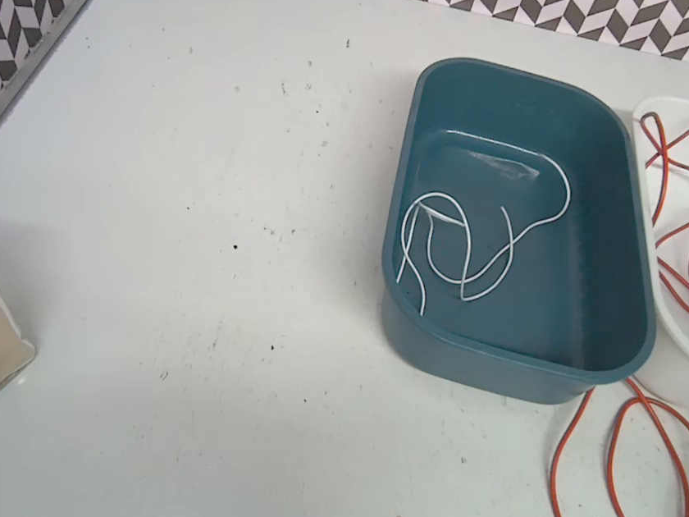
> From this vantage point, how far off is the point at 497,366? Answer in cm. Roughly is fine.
32
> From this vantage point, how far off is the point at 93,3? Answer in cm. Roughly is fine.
52
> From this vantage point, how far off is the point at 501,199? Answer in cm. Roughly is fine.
46
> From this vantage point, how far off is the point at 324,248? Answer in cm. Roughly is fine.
41
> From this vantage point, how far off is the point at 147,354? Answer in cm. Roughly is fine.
34
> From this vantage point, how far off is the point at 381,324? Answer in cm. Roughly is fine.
38
